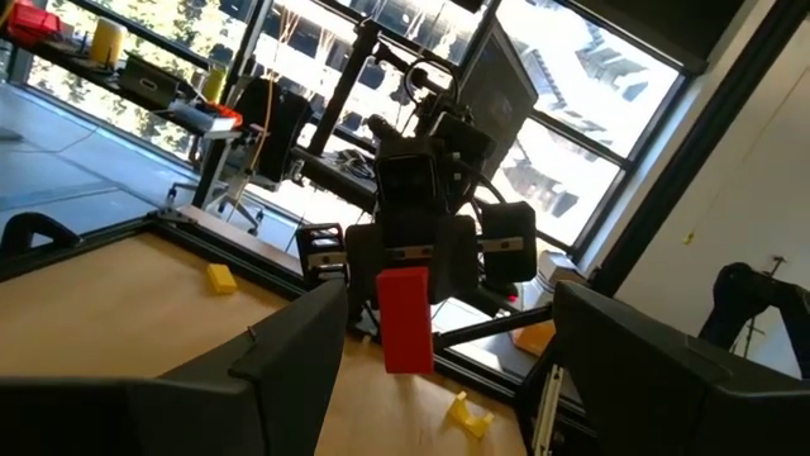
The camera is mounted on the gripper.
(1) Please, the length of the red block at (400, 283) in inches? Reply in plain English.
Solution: My estimate is 2.8 inches.
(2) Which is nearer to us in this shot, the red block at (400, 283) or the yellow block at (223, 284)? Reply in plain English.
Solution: The red block, I think.
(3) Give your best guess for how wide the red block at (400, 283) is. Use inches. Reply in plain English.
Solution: About 1.4 inches across.
